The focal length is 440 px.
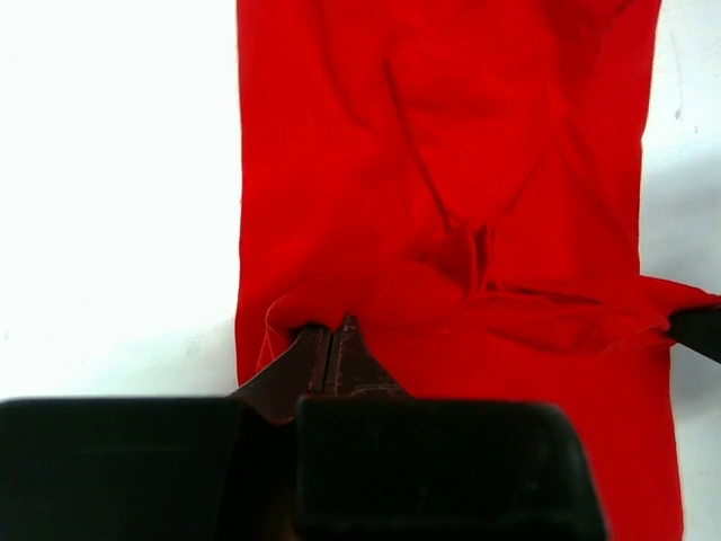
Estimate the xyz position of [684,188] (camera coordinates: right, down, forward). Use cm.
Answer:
(20.3, -5.3, 26.7)

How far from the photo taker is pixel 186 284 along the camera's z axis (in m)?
0.217

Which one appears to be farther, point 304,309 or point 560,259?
point 560,259

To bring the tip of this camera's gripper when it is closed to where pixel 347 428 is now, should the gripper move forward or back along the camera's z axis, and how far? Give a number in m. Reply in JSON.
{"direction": "back", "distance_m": 0.116}

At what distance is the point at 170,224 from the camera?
0.217m

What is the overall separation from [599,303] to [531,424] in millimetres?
227

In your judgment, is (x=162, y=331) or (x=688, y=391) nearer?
(x=162, y=331)

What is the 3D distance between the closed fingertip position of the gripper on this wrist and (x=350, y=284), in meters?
0.068

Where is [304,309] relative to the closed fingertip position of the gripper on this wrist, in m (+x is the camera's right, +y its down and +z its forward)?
(-0.016, -0.001, 0.052)

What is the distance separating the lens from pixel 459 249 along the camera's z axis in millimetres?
230

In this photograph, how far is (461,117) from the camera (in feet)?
0.780

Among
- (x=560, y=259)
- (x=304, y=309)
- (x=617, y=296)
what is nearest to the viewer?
(x=304, y=309)

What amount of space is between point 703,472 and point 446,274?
8.17 inches

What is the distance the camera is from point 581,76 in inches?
9.76

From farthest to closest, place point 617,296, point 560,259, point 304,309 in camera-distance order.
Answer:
point 560,259 → point 617,296 → point 304,309

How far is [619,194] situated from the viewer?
0.830 ft

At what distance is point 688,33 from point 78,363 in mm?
392

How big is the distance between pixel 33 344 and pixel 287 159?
14.9cm

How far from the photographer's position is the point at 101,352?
0.210 m

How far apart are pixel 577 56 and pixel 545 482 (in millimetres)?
279

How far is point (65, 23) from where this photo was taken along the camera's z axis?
0.688 feet

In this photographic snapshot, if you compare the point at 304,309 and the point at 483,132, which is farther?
the point at 483,132

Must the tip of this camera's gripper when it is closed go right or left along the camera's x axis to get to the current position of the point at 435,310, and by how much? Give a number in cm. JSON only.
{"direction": "right", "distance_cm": 4.7}

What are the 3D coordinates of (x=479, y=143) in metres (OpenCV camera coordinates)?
(0.069, -0.071, 0.240)

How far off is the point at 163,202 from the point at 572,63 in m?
0.234

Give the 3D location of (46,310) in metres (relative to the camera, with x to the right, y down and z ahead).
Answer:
(-0.144, 0.017, 0.207)

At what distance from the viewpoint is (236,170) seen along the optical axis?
8.75 inches
